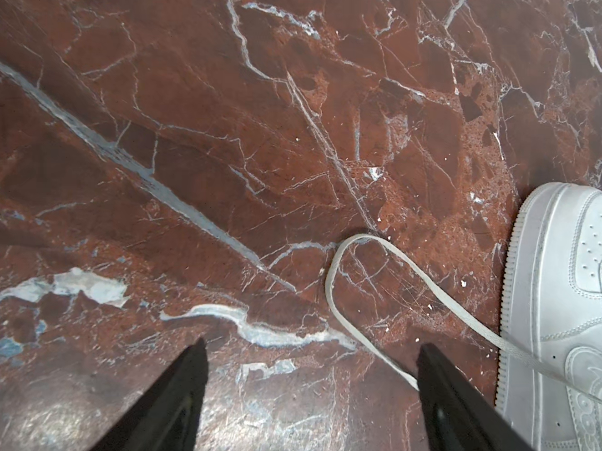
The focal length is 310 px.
> For a grab at the centre of this view, which way would the grab be too far relative to the sole seen at [517, 398], left or right?
(A) right (B) left
B
> Is the sole seen at [517, 398] lost if only the left half of the frame is kept?
(A) yes (B) no
A
